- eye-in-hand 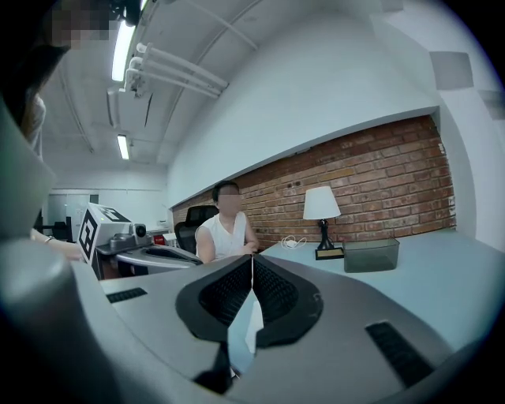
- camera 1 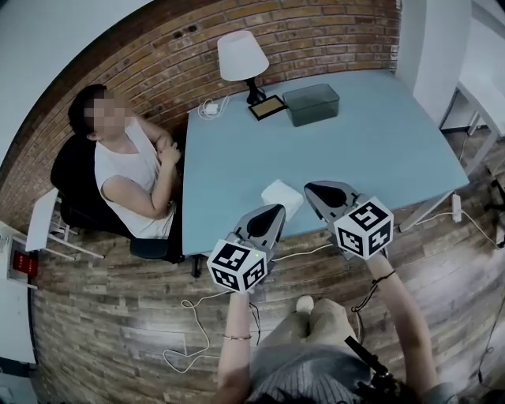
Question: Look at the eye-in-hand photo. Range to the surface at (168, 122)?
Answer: about 2.1 m

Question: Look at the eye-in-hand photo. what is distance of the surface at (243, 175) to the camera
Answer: about 1.3 m

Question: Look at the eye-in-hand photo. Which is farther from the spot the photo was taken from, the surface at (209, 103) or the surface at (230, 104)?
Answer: the surface at (209, 103)

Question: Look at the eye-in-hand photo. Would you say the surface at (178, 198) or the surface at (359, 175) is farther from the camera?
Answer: the surface at (178, 198)

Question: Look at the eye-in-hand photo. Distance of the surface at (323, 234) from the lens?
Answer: about 0.6 m

